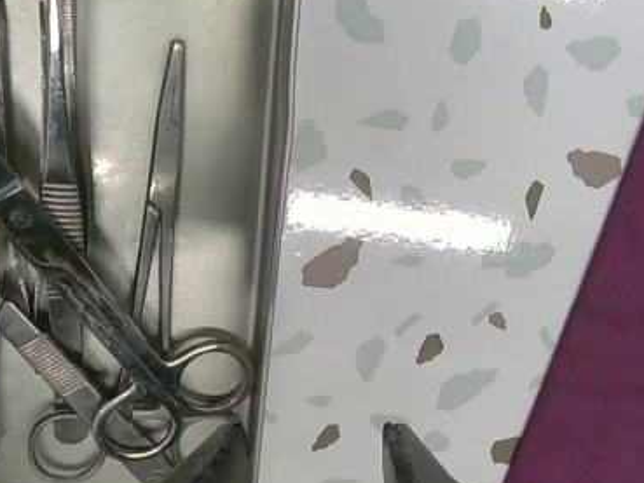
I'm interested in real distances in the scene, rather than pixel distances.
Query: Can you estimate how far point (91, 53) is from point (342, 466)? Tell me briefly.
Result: About 6.3 in, straight-line.
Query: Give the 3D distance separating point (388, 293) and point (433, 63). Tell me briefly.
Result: Straight line: 2.8 in.
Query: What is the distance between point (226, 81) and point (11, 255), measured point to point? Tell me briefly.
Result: Somewhere around 3.0 in.
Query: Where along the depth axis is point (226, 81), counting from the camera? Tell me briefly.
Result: 7.3 in or so.
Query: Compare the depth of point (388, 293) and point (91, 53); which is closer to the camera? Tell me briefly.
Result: Closer: point (91, 53)
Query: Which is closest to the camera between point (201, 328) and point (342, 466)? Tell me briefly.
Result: Pretty sure it's point (201, 328).
